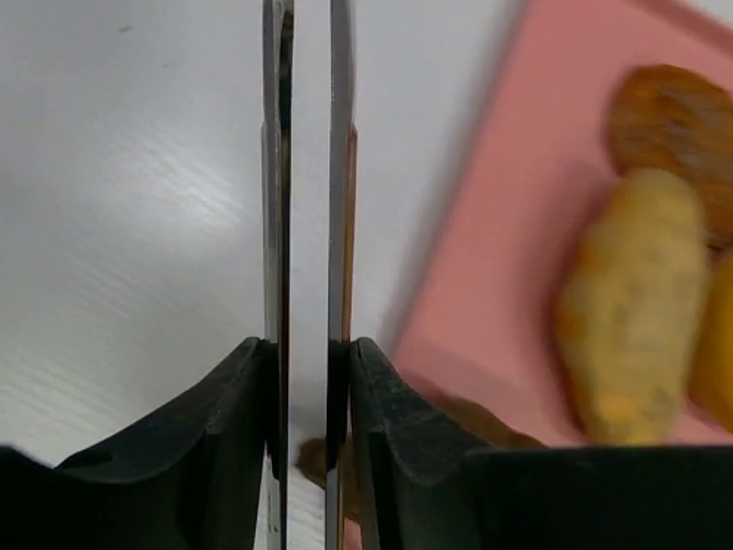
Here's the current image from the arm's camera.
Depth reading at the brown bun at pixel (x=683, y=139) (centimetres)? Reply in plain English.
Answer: Maybe 26.2cm.
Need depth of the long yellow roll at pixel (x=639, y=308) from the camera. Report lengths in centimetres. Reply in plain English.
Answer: Its depth is about 24.2cm.
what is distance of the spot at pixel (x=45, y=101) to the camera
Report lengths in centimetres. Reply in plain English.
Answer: Maybe 22.4cm.
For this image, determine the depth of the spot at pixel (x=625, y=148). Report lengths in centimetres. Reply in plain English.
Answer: 27.1cm or so.
